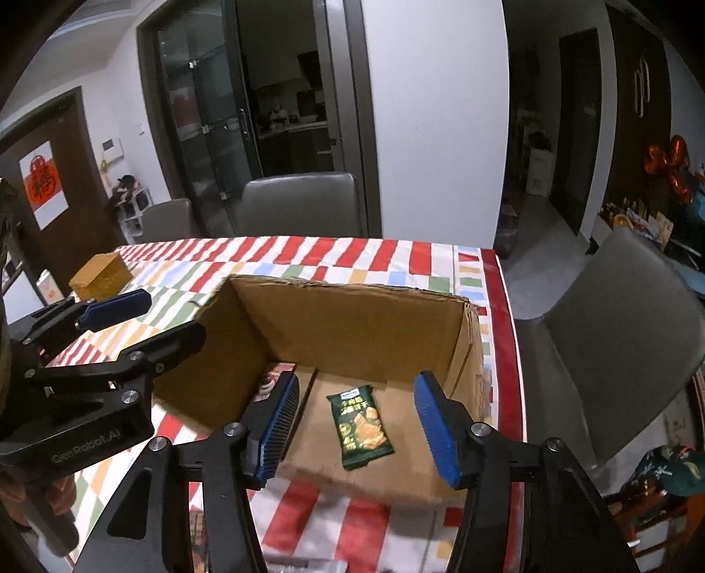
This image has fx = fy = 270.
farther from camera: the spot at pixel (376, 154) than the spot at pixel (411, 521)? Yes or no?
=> Yes
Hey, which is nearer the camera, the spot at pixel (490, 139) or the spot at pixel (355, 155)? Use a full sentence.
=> Of the two, the spot at pixel (490, 139) and the spot at pixel (355, 155), the one nearest the camera is the spot at pixel (490, 139).
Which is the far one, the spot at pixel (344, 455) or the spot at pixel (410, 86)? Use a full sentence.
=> Comparing the spot at pixel (410, 86) and the spot at pixel (344, 455), the more distant object is the spot at pixel (410, 86).
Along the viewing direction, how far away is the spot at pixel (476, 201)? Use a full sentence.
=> The scene depth at the spot at pixel (476, 201) is 44.6 in.
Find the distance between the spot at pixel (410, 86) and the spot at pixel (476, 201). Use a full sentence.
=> The vector from the spot at pixel (410, 86) to the spot at pixel (476, 201) has a length of 24.1 in.
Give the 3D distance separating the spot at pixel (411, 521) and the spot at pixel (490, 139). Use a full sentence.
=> Measured in 3D, the distance from the spot at pixel (411, 521) to the spot at pixel (490, 139) is 50.0 in.
